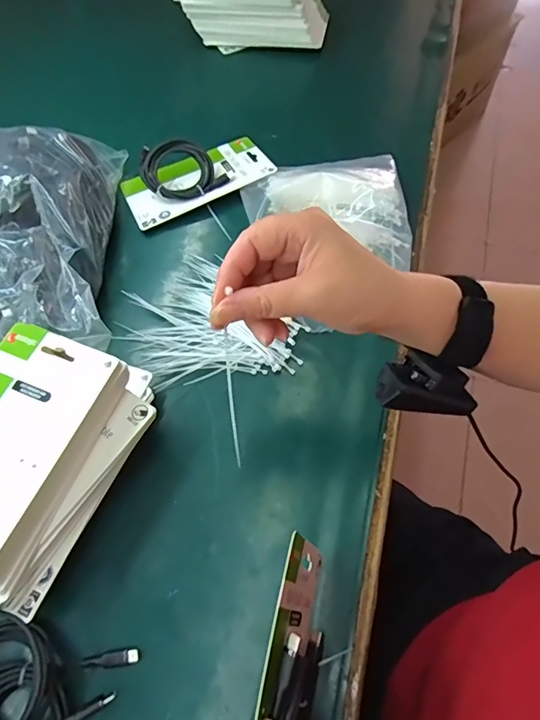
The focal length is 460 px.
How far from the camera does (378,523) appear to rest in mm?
379

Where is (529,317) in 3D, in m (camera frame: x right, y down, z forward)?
(0.196, -0.032, 0.348)

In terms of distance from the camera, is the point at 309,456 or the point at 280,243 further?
the point at 309,456

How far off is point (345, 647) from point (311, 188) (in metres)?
0.443

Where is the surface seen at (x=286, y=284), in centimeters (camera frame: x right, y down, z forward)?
(1.0, -4.3, 26.5)

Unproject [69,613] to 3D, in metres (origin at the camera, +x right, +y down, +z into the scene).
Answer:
(-0.153, 0.193, 0.352)

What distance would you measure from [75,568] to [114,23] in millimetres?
1085

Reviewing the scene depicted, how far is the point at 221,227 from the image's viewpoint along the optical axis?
0.543 meters

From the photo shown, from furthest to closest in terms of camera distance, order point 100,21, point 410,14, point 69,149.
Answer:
point 100,21 → point 410,14 → point 69,149

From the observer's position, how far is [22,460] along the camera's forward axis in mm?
328

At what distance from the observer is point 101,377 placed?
1.179ft

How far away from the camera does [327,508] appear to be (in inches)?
15.57

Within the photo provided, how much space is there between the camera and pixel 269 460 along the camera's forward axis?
1.376ft

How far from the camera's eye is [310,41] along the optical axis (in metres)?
0.683

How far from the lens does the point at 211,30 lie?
0.687 m

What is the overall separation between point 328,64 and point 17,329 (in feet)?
2.004

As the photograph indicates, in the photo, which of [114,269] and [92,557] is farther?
[114,269]

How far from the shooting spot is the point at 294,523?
0.390m

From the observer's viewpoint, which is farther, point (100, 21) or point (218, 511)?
point (100, 21)

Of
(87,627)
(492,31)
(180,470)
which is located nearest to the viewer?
(87,627)

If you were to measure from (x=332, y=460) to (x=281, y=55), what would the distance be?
2.117ft

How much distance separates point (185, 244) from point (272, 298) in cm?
30.7

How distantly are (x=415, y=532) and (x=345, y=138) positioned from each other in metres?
0.621
